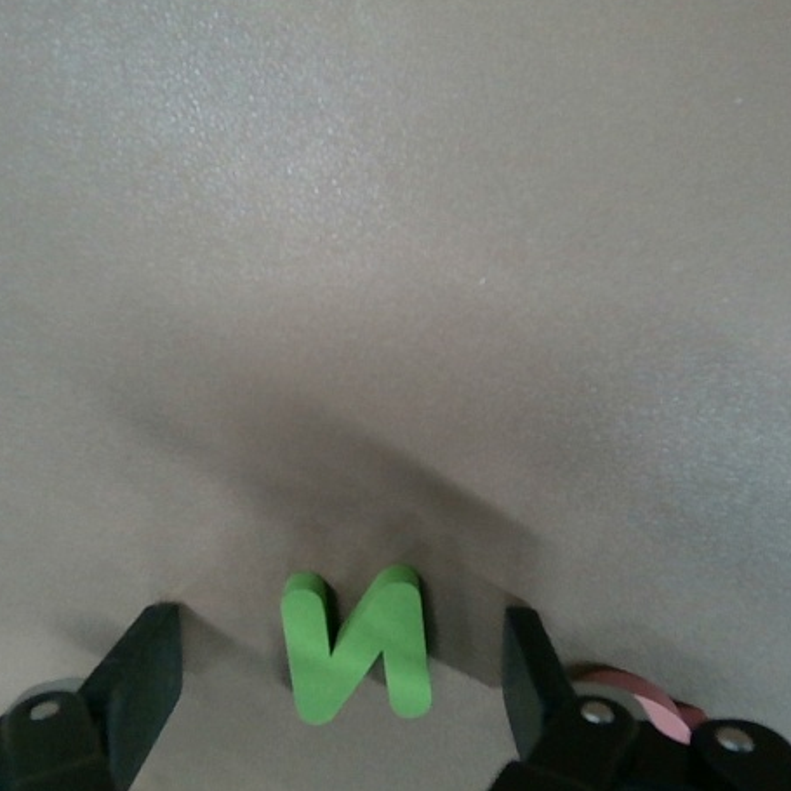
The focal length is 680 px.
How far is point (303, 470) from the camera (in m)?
0.14
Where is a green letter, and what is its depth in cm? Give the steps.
Location: (386, 621)
Edges: (288, 650), (425, 639)
Span in pixels = √((425 - 288)² + (650 - 639)²) = 137 px
True span ≈ 2.9 cm
Depth = focal length · true span / span in pixels = 680 · 2.9 / 137 = 14.4 cm
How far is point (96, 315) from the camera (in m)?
0.14
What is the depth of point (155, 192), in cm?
13.3
